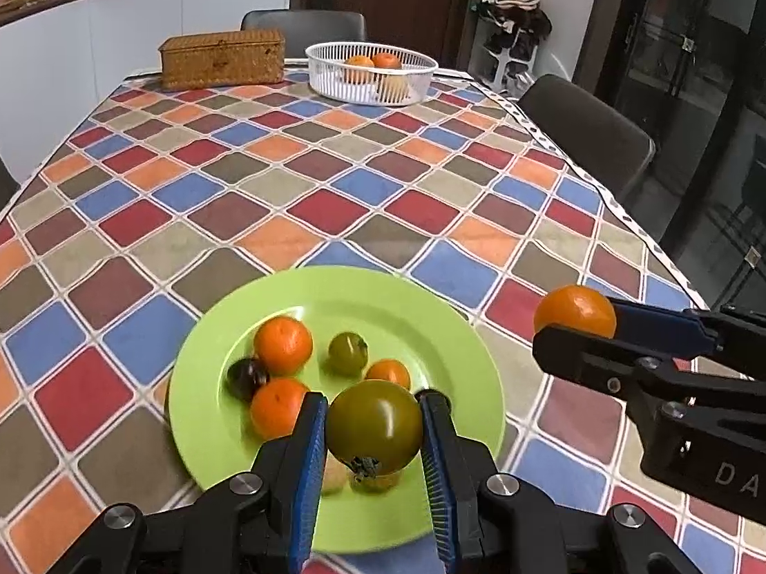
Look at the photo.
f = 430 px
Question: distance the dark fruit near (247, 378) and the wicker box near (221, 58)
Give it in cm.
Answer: 71.5

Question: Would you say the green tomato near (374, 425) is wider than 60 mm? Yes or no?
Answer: no

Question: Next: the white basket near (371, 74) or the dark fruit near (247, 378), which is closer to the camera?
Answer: dark fruit

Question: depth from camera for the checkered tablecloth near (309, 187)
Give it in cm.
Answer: 47.0

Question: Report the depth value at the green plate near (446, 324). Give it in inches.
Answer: 12.5

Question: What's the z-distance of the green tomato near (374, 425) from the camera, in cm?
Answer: 10.4

